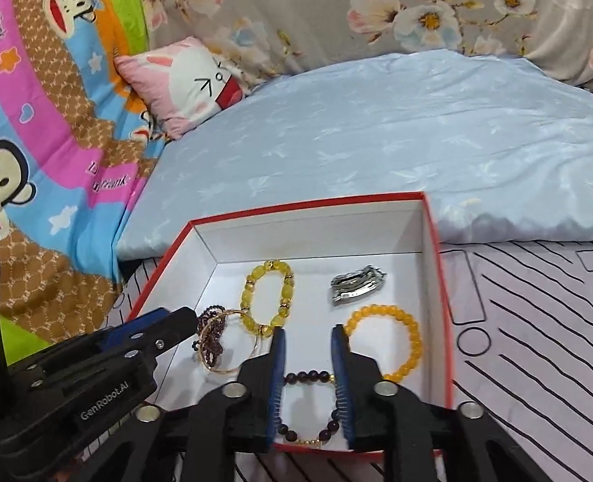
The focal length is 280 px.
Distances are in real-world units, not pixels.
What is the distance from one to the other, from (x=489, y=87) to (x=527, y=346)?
62.5 centimetres

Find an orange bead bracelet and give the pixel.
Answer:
(410, 329)

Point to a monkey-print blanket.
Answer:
(30, 109)

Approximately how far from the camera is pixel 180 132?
73.6 centimetres

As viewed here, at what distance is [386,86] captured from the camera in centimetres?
58.8

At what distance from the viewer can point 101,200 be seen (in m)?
0.44

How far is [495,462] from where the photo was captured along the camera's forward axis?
39mm

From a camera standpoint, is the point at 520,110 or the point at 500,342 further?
the point at 520,110

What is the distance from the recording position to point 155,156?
0.62 meters

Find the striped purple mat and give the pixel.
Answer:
(557,347)

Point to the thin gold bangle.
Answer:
[223, 368]

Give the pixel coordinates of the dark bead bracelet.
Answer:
(305,377)

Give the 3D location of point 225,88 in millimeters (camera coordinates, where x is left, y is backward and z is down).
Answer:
(238, -832, -512)

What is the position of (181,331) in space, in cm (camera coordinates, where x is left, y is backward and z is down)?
(7.0, -15.5, 5.3)

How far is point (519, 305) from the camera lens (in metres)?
0.17

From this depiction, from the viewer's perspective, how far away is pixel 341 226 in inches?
9.64

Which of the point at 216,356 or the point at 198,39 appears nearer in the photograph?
the point at 216,356

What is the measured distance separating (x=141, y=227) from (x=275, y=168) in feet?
0.71

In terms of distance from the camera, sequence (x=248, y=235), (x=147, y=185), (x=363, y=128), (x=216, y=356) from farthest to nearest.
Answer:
1. (x=147, y=185)
2. (x=363, y=128)
3. (x=248, y=235)
4. (x=216, y=356)

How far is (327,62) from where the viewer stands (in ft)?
2.75

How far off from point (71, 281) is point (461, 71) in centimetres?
98.1

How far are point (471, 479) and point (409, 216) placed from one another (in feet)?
0.67

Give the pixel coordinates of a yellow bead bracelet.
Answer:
[255, 288]
